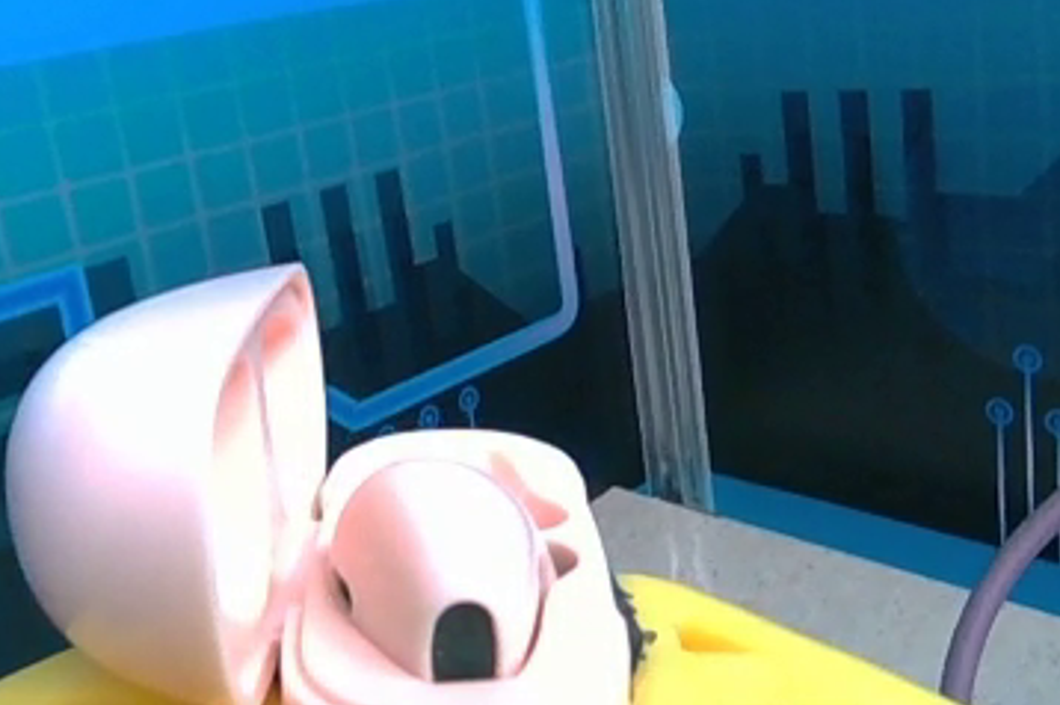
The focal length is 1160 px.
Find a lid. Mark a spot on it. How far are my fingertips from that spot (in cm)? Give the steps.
Where the fingertips would meet: at (459, 647), depth ≈ 9.3 cm
Lid: at (170, 430), depth ≈ 6.6 cm
Ahead = object depth - fingertip depth = 6.6 - 9.3 = -2.7 cm
Right of the fingertips ≈ -1.7 cm
Down from the fingertips ≈ -2.2 cm
Total distance = √(ahead² + right² + down²) = √((-2.7)² + (-1.7)² + (-2.2)²) = 3.9 cm
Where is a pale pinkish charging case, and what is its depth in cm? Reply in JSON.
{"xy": [179, 505], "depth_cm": 6.4}
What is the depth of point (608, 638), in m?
0.070
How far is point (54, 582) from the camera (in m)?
0.067
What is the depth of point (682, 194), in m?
0.873
